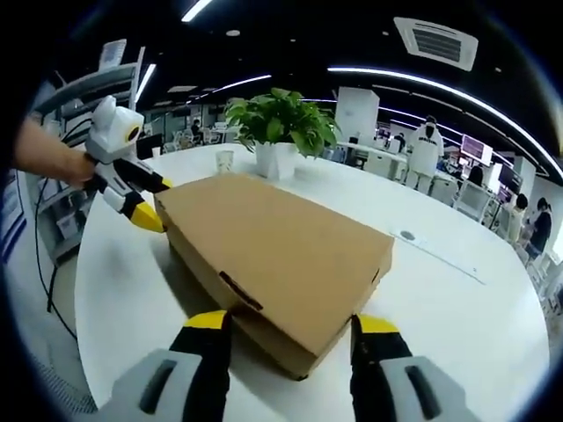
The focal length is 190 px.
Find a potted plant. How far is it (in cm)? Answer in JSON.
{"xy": [282, 127], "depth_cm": 44.8}
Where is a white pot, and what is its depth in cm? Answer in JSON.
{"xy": [276, 158], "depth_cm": 56.7}
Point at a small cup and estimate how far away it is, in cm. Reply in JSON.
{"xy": [223, 157], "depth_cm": 60.4}
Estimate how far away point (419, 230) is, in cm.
39.9
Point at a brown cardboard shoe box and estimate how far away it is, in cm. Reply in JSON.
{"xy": [280, 259], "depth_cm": 12.2}
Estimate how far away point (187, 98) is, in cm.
480.2
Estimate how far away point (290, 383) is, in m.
0.124
